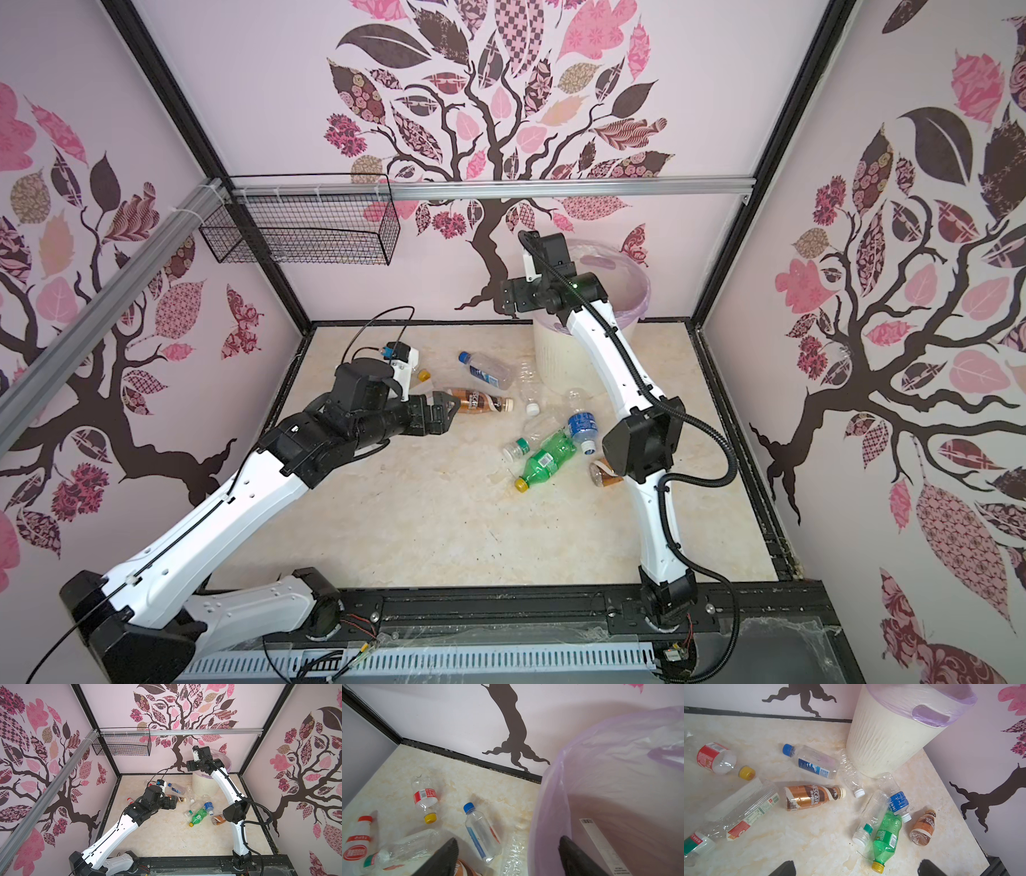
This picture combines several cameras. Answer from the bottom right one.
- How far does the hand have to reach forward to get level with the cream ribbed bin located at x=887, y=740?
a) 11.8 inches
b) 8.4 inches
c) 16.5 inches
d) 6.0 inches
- a)
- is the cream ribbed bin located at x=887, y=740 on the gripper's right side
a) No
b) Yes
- b)
